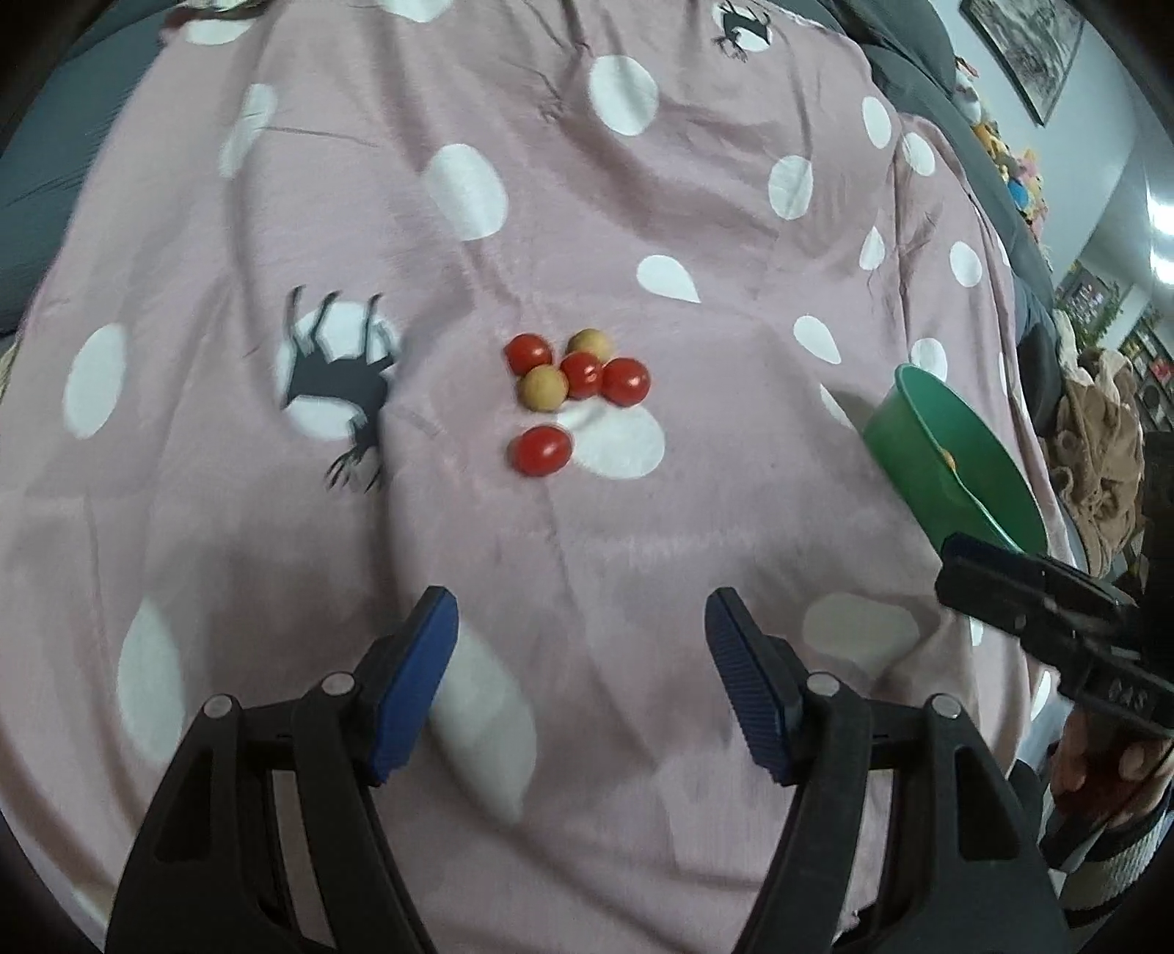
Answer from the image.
Query: If the black deer silhouette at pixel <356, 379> were knocked straight sideways toward the closer of the photo's left and right edges, which edge would it head for, left or right?
Result: left
Query: Reading this image like a line of English text, which would you reach first, the red cherry tomato at pixel <625, 379> or the black deer silhouette?
Result: the black deer silhouette
